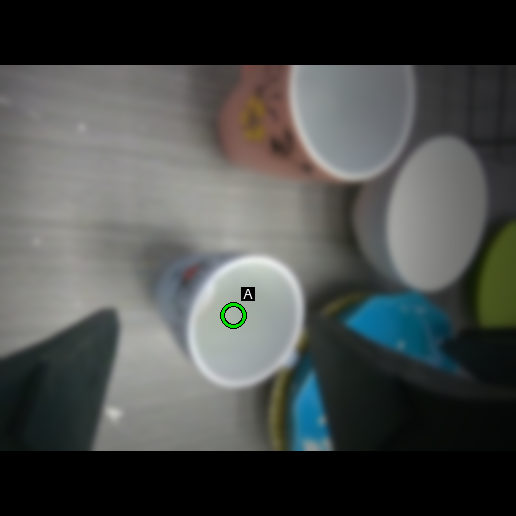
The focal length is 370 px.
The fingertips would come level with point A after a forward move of 4.8 centimetres.
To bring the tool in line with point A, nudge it right.
